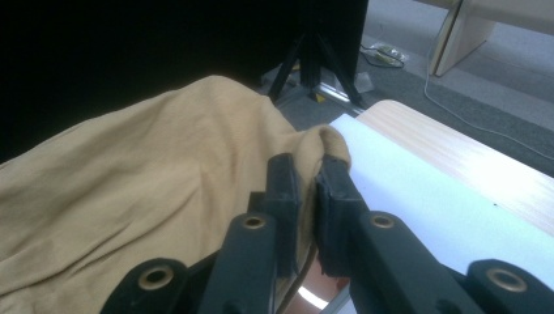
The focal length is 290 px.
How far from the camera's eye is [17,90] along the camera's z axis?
0.776 m

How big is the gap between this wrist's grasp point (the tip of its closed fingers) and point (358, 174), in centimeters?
23.0

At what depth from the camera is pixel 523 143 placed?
120.0 cm

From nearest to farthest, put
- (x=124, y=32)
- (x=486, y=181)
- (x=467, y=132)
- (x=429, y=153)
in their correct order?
(x=486, y=181)
(x=429, y=153)
(x=124, y=32)
(x=467, y=132)

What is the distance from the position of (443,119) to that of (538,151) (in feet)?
1.223

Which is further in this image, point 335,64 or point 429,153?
point 335,64

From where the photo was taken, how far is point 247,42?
1224 millimetres

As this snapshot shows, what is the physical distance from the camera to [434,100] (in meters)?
1.419

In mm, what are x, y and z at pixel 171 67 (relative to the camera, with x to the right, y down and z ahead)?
(-386, -330, 1045)

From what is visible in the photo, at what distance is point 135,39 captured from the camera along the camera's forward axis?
0.907m

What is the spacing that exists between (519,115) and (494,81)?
0.270m

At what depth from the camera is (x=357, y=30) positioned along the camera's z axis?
1.168 metres

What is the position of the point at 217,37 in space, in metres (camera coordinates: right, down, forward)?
(-0.232, -0.470, 1.113)

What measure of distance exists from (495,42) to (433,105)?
0.788 meters

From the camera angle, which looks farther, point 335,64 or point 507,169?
point 335,64

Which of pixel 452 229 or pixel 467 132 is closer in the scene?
pixel 452 229

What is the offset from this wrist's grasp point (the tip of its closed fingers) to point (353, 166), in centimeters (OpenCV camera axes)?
(8.1, 0.5, 22.2)

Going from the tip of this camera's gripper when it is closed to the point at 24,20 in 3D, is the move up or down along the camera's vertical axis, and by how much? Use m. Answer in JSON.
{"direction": "up", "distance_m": 0.351}

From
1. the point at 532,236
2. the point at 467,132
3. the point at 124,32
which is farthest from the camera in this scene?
the point at 467,132

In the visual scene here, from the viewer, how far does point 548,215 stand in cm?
29.7

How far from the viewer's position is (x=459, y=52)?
60.50 inches

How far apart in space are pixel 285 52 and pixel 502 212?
1275 mm

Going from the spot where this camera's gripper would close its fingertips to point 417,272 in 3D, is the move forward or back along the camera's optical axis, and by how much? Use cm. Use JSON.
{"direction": "back", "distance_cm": 6.1}

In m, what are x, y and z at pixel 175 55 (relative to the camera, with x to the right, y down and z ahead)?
(-0.367, -0.369, 1.031)

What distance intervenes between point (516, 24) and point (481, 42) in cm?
55.0

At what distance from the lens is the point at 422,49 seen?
5.691ft

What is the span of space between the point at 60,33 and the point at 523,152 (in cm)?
169.3
